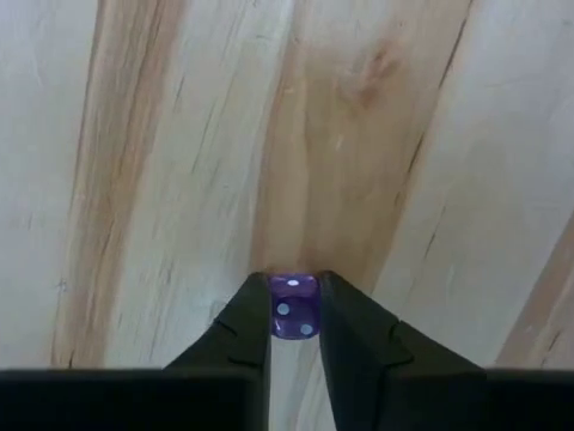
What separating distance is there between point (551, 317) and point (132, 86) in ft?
0.444

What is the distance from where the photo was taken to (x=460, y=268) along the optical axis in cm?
11.3

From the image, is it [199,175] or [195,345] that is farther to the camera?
[199,175]

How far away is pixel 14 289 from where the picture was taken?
0.107m

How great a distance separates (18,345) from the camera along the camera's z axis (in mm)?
113

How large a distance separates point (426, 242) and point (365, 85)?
0.046 m

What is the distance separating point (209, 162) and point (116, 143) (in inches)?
0.96

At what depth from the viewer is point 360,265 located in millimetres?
111

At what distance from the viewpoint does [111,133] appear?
96 mm

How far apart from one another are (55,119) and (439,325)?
0.121 meters

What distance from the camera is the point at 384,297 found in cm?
11.5

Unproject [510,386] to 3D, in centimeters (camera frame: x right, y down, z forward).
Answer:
(2.0, 1.6, 3.7)

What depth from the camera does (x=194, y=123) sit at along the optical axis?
0.318ft

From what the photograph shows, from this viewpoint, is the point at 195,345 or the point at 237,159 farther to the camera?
the point at 237,159

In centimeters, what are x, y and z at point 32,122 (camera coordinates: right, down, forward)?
(-6.5, -2.4, 9.4)

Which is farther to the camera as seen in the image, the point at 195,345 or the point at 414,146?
the point at 414,146

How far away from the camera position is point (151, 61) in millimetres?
92

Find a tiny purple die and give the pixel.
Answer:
(292,304)
